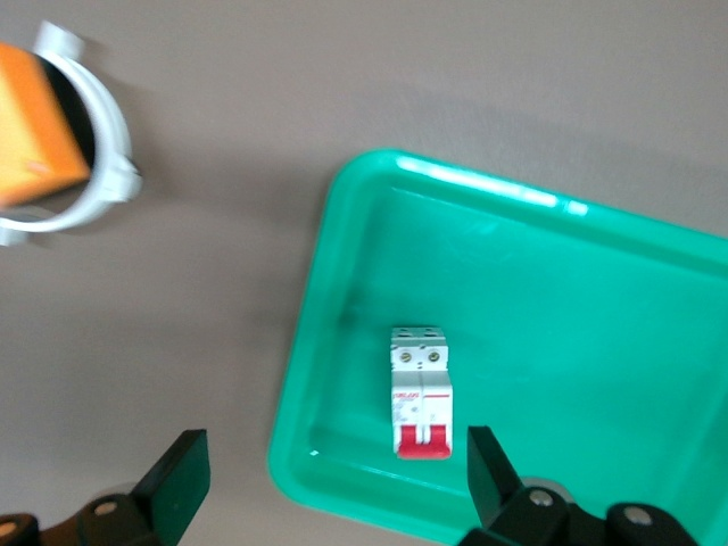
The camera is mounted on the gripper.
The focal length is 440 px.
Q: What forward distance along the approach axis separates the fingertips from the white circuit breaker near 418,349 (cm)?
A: 11.1 cm
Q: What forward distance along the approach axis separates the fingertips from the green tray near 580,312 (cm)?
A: 14.2 cm
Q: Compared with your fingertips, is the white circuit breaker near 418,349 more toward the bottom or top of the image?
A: Top
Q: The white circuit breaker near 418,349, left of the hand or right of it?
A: Right
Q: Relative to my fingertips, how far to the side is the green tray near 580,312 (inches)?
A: Right 6.3 in
